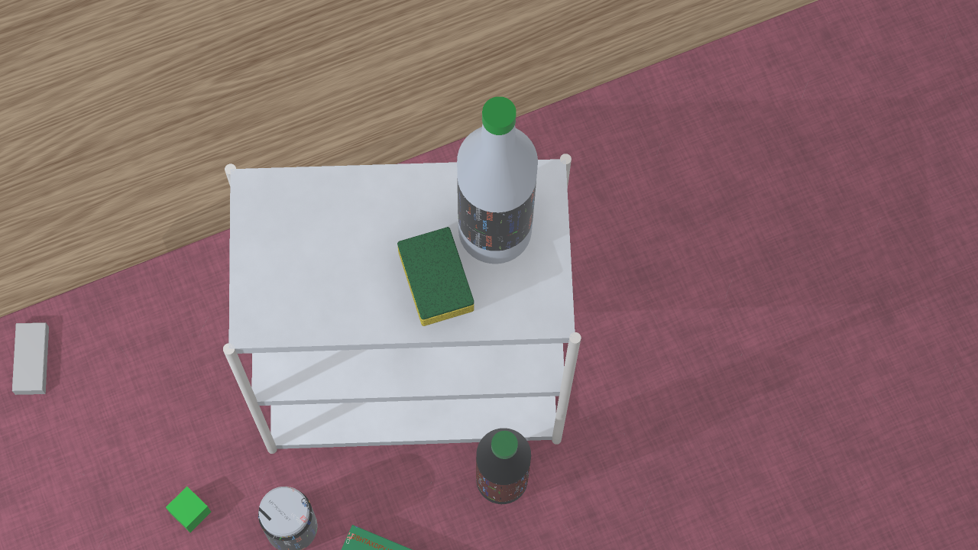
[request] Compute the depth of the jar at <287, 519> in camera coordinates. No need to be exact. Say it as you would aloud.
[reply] Two hundred seventeen centimetres
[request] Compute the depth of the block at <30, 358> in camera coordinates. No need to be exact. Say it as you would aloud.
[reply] Two hundred thirty-two centimetres
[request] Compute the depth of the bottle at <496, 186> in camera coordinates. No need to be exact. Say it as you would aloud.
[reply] One hundred seventy-four centimetres
